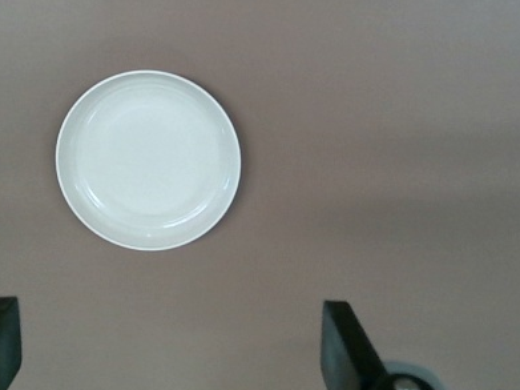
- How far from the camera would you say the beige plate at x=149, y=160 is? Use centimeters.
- It's 57.3 cm away.
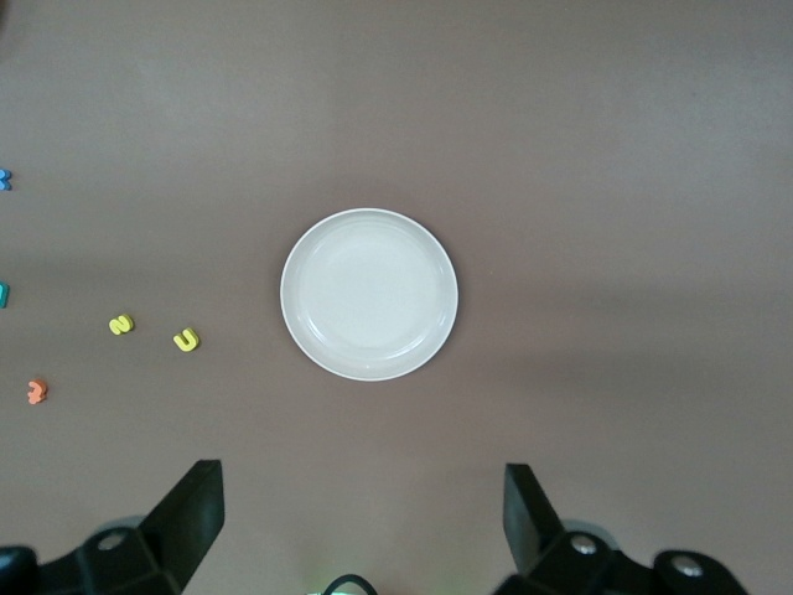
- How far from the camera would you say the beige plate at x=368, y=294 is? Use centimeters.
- It's 55.7 cm away.
